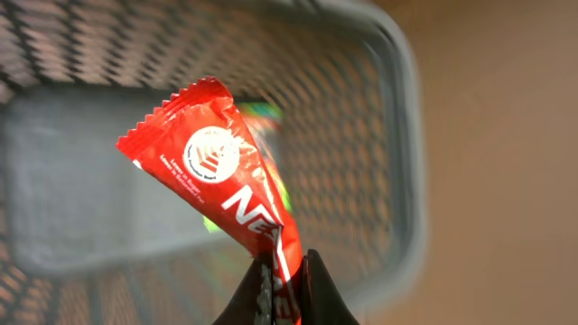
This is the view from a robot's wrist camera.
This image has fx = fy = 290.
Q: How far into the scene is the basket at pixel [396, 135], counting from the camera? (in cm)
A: 34.7 centimeters
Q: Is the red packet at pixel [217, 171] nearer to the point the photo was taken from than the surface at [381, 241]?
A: yes
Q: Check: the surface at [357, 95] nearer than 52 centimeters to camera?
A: yes
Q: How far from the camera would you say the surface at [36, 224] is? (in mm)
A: 325 millimeters
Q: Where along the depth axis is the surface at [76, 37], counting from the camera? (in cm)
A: 26.2 centimeters
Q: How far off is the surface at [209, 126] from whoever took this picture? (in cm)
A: 8.5 centimeters
